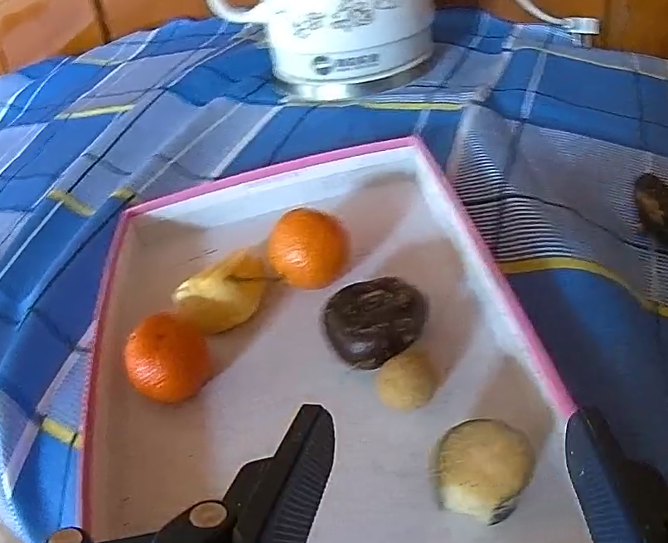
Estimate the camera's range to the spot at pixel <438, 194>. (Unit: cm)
~26.5 cm
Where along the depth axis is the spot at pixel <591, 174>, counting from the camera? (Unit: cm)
~29.4 cm
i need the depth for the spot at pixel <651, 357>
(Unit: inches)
~7.2 in
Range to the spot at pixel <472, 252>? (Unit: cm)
~22.8 cm
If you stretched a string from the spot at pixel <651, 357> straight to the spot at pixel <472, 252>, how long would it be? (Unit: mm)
~94 mm
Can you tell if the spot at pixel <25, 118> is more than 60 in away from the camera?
no
